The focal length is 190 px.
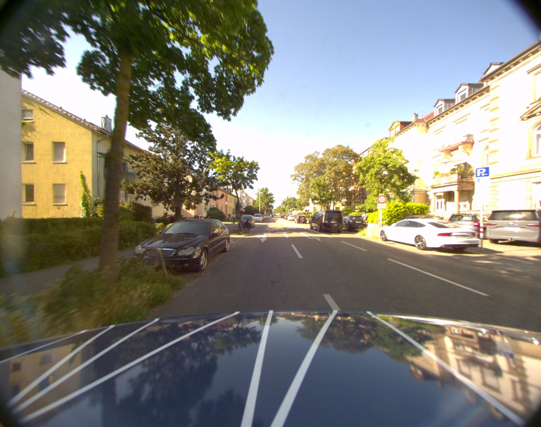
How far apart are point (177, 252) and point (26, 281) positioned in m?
3.63

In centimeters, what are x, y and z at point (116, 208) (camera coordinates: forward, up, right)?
(1391, 53, -1137)

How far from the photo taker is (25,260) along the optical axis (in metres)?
4.88

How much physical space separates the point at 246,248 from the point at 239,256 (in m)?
1.70

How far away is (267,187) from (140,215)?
1607 inches

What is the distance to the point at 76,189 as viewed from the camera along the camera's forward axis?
14238 mm

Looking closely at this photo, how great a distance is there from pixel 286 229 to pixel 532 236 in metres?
15.7

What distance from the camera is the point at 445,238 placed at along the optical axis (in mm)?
7776

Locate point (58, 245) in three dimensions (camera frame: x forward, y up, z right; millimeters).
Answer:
(5847, -921, -6558)

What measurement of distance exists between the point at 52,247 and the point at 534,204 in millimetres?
25799

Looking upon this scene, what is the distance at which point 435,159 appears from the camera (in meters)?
22.7

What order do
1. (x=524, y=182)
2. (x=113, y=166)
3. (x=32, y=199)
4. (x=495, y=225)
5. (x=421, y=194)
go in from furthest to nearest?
(x=421, y=194) > (x=32, y=199) > (x=524, y=182) > (x=495, y=225) > (x=113, y=166)

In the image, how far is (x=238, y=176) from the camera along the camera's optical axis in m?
14.8

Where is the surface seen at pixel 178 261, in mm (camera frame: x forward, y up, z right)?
(4794, -1160, -2352)

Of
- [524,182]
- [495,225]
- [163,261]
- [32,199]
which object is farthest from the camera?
[32,199]

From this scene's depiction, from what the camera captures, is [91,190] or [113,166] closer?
[113,166]

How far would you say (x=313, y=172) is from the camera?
33182 mm

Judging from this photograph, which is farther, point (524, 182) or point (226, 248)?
point (524, 182)

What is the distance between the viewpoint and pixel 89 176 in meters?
14.2

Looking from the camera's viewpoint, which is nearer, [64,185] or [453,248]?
[453,248]

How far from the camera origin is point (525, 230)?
8.97 m

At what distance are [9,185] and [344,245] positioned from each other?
703 inches

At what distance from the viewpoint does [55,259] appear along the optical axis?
5584 mm
